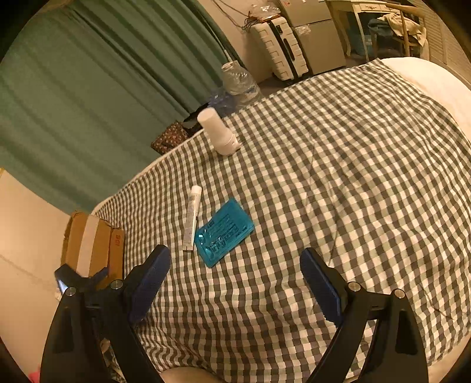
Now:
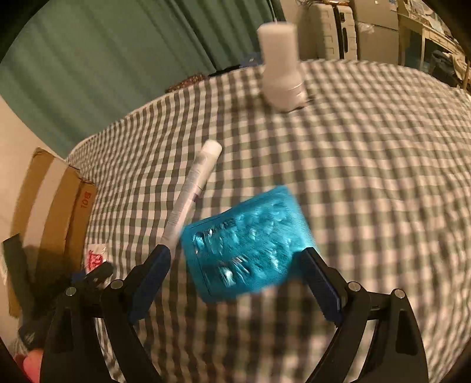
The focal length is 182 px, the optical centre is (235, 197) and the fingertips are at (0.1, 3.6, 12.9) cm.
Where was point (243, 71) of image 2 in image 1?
[202, 133]
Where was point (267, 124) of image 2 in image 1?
[221, 167]
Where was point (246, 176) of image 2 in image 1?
[216, 199]
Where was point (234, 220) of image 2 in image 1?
[214, 221]
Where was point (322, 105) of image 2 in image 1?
[249, 143]
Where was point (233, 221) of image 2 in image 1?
[213, 221]
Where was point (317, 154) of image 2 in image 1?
[248, 175]
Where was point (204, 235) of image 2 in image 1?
[202, 233]
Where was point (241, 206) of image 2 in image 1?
[216, 214]
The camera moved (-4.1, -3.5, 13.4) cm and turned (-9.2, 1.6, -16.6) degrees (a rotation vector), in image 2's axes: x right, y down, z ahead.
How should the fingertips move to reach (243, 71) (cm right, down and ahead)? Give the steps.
In image 1: (202, 133)
Lens distortion: too large to triangulate
Depth ≈ 21.5 cm
Right of the camera ≈ 1.3 cm
Down from the camera ≈ -18.1 cm
From the fingertips = (right, down, depth) - fingertips = (1.3, -18.1, 21.5) - (0.1, 3.6, 12.9) = (1.2, -21.7, 8.6) cm
Between the fingers? no
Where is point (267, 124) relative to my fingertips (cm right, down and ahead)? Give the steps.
In image 1: (221, 167)
Lens distortion: small
With the camera's turn undone = (221, 167) rotated by (9.2, -1.6, 16.6) degrees = (229, 133)
Disparity in x = 229 - 267 = -38 px
Pixels from centre = 229 - 235 = -6 px
Depth = (focal length × move right - pixels from centre × move ahead) / disparity = (182 × (-4.1) - (-6) × 13.4) / (-38) = (-746.2 - (-80.4)) / (-38) = -665.8 / (-38) = 17.5 cm
Right of the camera ≈ 3.3 cm
Down from the camera ≈ -7.5 cm
From the fingertips = (right, down, depth) - fingertips = (3.3, -7.5, 17.5) - (0.1, 3.6, 12.9) = (3.2, -11.1, 4.6) cm
Between the fingers? no
